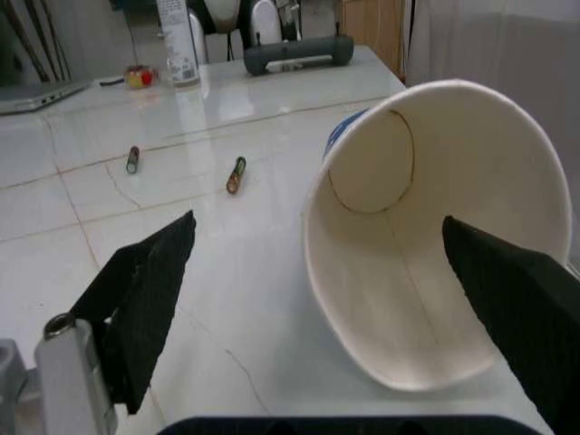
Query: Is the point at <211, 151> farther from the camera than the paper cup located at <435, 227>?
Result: yes
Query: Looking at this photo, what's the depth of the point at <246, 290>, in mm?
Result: 171
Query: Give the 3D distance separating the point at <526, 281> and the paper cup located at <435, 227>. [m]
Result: 0.089
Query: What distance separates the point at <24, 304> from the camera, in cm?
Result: 18.4
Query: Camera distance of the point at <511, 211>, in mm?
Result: 115
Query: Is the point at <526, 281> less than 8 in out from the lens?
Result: yes
